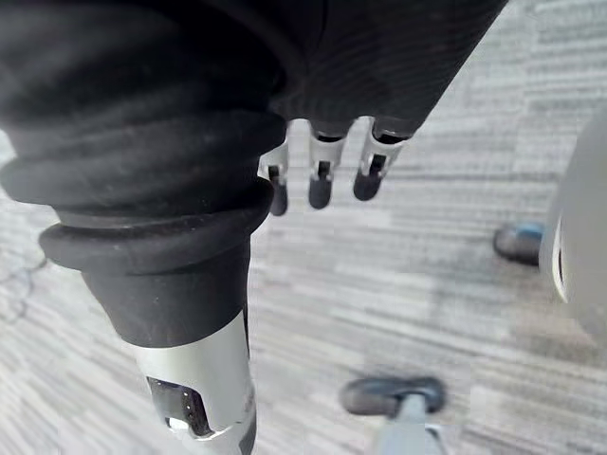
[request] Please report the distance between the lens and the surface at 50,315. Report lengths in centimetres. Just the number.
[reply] 128.0
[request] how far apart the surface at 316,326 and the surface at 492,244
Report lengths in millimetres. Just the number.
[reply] 388
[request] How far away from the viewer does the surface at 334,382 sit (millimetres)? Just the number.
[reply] 636
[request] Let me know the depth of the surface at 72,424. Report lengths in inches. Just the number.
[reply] 46.8
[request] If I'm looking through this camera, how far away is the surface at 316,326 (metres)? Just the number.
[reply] 0.659
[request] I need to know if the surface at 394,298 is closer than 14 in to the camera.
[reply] No
